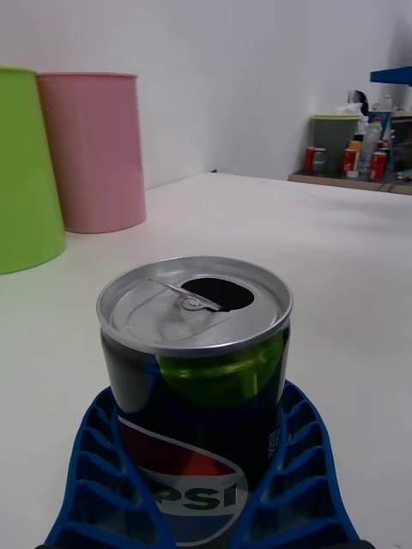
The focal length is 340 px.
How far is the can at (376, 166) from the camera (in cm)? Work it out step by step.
True size ~ 10.6 cm
Edges: (375, 178), (379, 152)
Apparent size = sqrt((379 - 375)**2 + (178 - 152)**2) = 26 px
Depth = focal length * true size / apparent size = 340 * 10.6 / 26 = 138.6 cm
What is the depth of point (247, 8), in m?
0.916
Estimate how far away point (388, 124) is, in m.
1.494
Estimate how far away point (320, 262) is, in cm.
43.0
